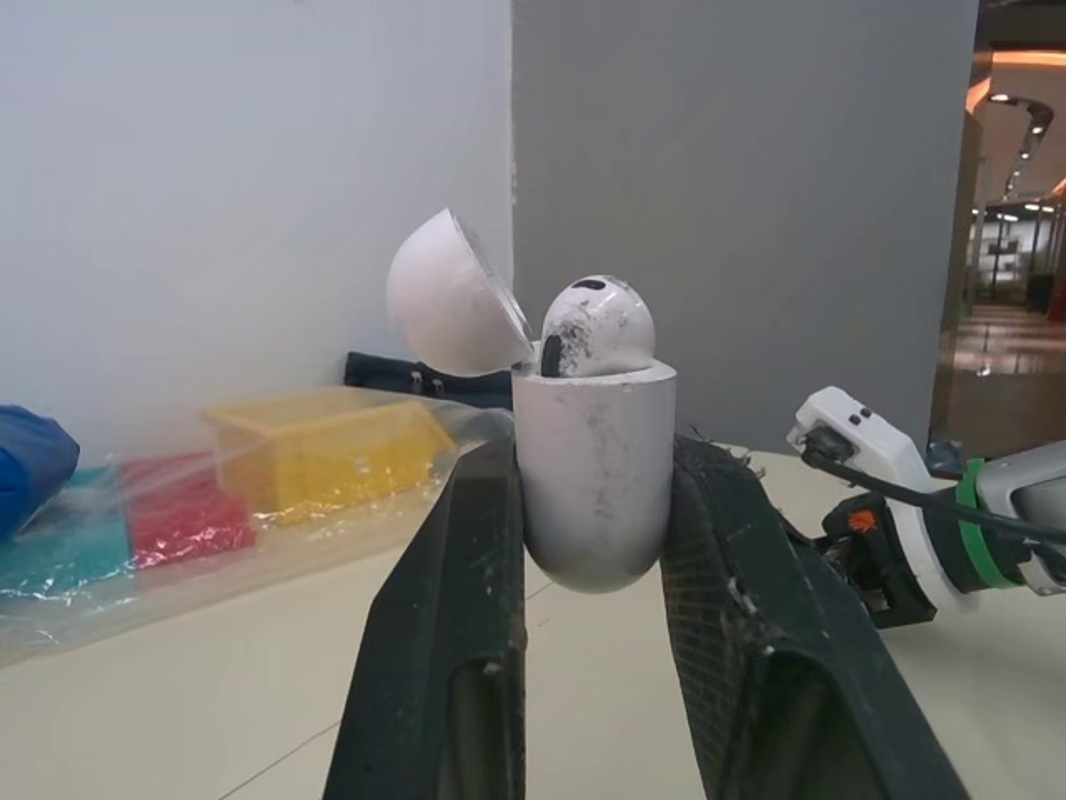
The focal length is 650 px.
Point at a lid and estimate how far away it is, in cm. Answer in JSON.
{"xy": [463, 325], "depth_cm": 7.9}
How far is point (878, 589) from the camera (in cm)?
30.0
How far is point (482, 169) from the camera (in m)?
0.885
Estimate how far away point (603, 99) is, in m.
0.823
